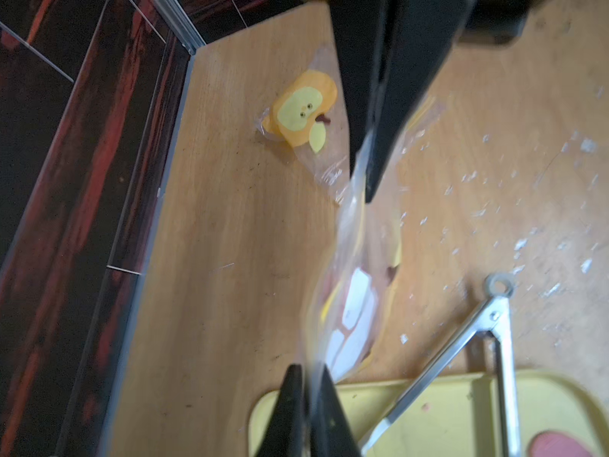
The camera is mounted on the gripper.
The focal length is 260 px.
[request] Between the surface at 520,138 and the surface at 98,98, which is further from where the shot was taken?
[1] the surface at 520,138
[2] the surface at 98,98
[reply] 2
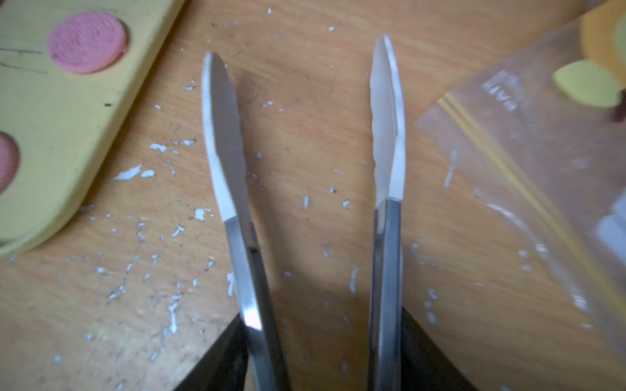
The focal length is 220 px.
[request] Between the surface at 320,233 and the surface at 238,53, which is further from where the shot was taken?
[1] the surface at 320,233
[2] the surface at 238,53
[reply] 2
